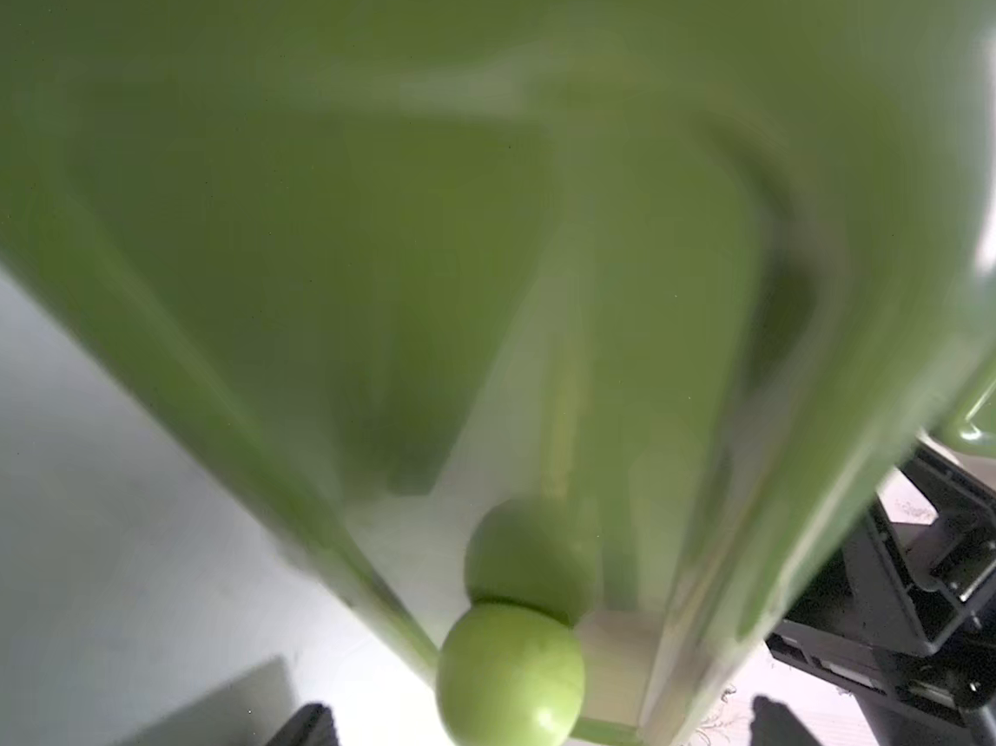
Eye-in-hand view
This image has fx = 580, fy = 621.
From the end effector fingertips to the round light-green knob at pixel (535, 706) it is 0.015 metres.
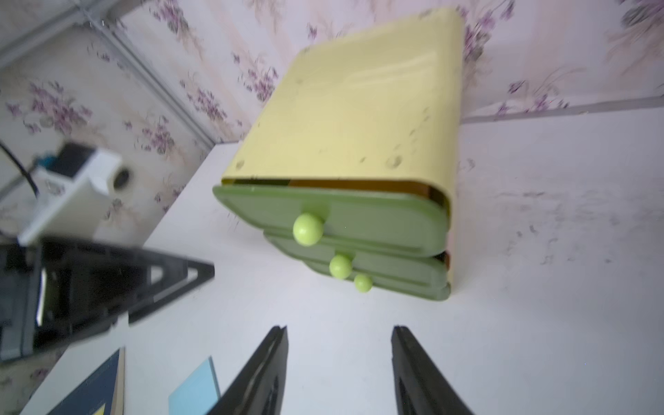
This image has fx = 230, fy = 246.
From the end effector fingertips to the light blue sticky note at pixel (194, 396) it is 0.383 metres.
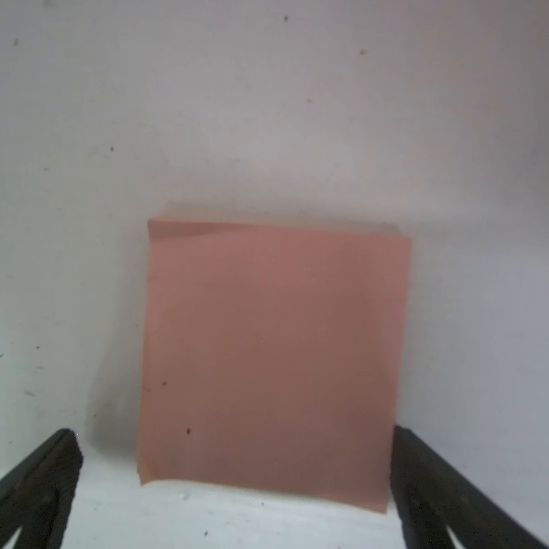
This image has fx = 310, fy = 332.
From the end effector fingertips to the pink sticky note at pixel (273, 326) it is 0.036 metres.
